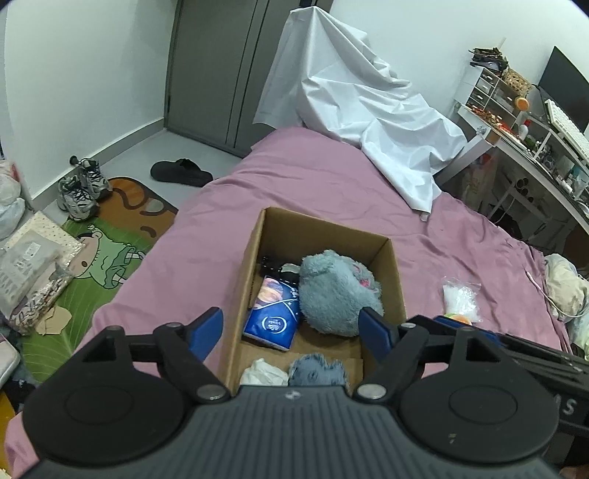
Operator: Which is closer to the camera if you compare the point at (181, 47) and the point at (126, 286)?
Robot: That would be the point at (126, 286).
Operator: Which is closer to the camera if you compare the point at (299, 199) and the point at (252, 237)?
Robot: That would be the point at (252, 237).
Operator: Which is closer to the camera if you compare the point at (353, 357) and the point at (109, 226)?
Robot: That would be the point at (353, 357).
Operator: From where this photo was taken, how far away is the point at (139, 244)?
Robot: 845 millimeters or so.
